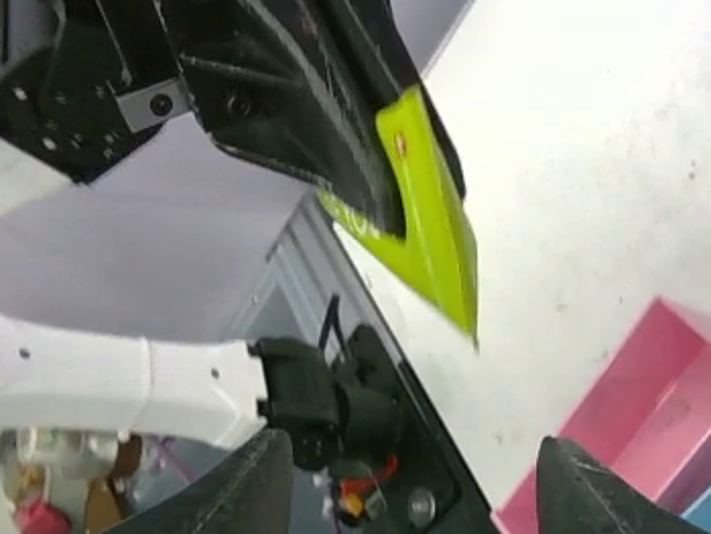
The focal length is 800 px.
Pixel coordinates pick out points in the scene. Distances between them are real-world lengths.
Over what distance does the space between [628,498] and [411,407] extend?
1.824 ft

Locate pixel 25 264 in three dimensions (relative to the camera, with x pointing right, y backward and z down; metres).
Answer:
(-0.316, -0.802, 0.000)

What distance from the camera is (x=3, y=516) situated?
268.2 centimetres

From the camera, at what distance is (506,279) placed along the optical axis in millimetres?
612

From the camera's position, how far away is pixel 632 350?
0.43 meters

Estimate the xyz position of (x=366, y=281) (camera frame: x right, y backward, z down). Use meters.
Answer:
(0.012, -0.758, 0.014)

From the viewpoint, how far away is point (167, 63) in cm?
22.5

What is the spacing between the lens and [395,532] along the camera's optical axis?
63.8 centimetres

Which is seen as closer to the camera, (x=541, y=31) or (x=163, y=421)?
(x=163, y=421)

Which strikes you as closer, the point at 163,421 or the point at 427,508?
the point at 163,421

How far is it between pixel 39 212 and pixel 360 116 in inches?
26.65

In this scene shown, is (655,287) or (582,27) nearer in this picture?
(655,287)

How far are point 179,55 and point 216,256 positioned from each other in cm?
67.9

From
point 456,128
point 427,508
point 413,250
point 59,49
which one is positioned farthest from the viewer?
point 456,128

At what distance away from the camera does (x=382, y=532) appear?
650mm

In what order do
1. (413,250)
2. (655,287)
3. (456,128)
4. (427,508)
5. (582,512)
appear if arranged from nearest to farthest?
1. (582,512)
2. (413,250)
3. (655,287)
4. (427,508)
5. (456,128)

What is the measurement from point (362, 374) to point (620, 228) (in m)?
0.27

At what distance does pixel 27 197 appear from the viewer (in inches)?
13.74

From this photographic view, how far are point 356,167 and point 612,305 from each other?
40.0 centimetres

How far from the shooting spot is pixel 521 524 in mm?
462

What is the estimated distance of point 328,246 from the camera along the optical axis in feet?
2.66

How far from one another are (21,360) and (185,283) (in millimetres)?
401

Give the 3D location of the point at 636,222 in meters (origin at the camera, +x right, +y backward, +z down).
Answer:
(0.188, -0.526, -0.030)
